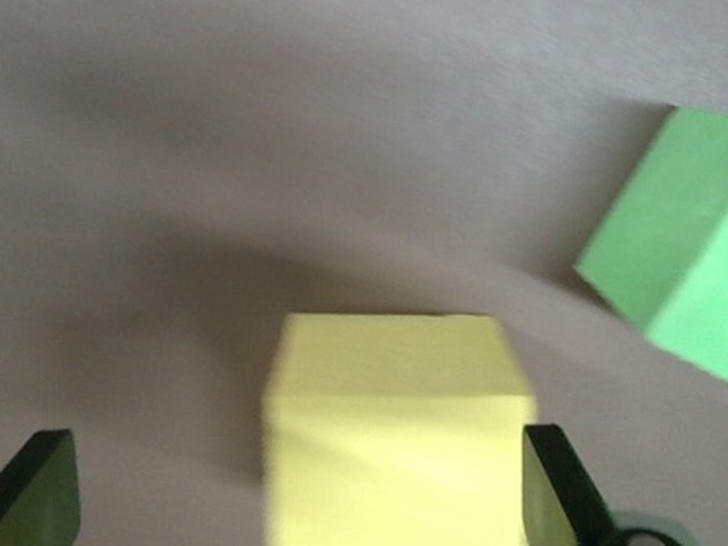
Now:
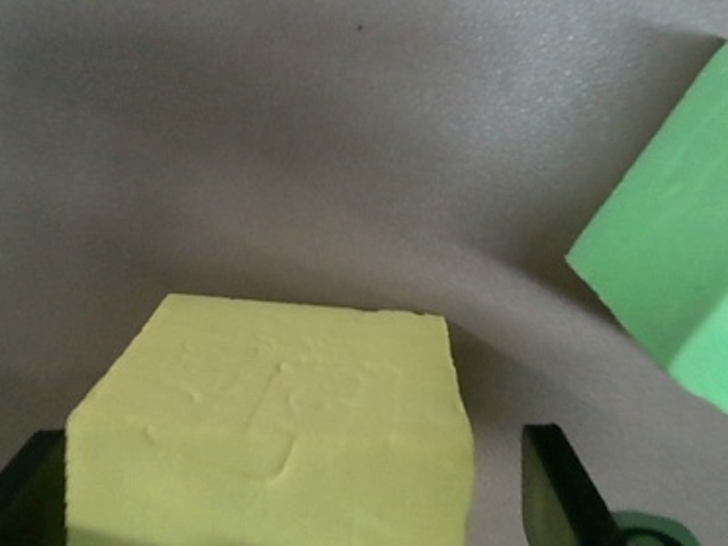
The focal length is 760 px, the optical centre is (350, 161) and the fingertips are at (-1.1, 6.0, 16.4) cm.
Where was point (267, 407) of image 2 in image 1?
[388, 382]
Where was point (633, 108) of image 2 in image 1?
[611, 157]
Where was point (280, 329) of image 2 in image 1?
[383, 332]
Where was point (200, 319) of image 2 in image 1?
[326, 329]
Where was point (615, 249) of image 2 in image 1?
[608, 258]
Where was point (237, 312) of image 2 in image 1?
[348, 323]
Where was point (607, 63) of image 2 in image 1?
[587, 124]
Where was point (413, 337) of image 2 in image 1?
[475, 331]
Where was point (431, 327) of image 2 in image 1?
[486, 324]
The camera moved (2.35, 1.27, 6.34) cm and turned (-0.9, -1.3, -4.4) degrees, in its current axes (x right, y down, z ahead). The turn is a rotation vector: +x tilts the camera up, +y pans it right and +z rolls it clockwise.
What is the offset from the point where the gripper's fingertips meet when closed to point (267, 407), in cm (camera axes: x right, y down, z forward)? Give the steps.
Match in image 1: (388, 382)
Lens distortion: small
Corrected for the turn = (388, 382) rotated by (0.9, 1.3, 4.4) degrees = (389, 372)
Parallax in x = 389 - 267 = 122 px
Pixels from centre = 389 - 350 = 39 px
Depth = (focal length × move right - pixels from centre × move ahead) / parallax = (760 × 2.35 - 39 × 6.34) / 122 = (1786 - 247.26) / 122 = 1538.74 / 122 = 12.6 cm
Right of the camera = (x - centre x) × depth / focal length = (267 - 350) × 12.6 / 760 = -1.4 cm
Down from the camera = (y - centre y) × depth / focal length = (407 - 161) × 12.6 / 760 = 4.1 cm
From the fingertips = (right, down, depth) - fingertips = (-1.4, 4.1, 12.6) - (-1.1, 6.0, 16.4) = (-0.3, -1.9, -3.8) cm
Would closing now pinch that exact spot? no
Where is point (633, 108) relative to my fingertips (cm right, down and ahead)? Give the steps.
Match in image 1: (611, 157)
Lens distortion: small
Corrected for the turn = (611, 157) rotated by (0.9, 1.3, 4.4) degrees = (630, 166)
Parallax in y = 166 - 108 = 58 px
Pixels from centre = 166 - 161 = 5 px
Depth = (focal length × move down - pixels from centre × move ahead) / parallax = (760 × 1.27 - 5 × 6.34) / 58 = (965.2 - 31.7) / 58 = 933.5 / 58 = 16.1 cm
Right of the camera = (x - centre x) × depth / focal length = (633 - 350) × 16.1 / 760 = 6.0 cm
Down from the camera = (y - centre y) × depth / focal length = (108 - 161) × 16.1 / 760 = -1.1 cm
From the fingertips = (right, down, depth) - fingertips = (6.0, -1.1, 16.1) - (-1.1, 6.0, 16.4) = (7.1, -7.1, -0.3) cm
Would closing now pinch that exact spot? no
